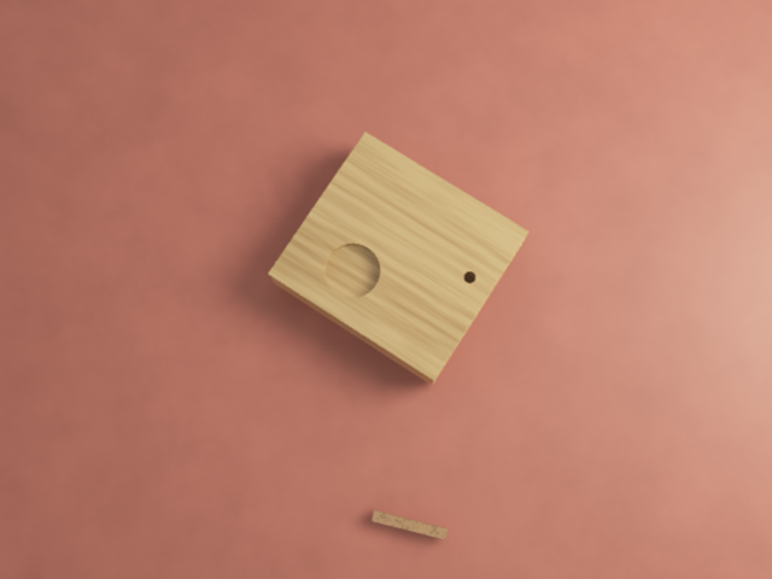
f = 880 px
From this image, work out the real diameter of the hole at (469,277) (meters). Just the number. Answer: 0.01
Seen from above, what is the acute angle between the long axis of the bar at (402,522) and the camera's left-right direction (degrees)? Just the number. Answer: 14
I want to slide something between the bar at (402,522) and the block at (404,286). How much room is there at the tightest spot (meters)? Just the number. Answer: 0.11
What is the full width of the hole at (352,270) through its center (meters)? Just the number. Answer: 0.05
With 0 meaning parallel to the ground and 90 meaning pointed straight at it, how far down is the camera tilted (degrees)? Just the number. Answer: 79
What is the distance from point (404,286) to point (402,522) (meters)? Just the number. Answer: 0.19
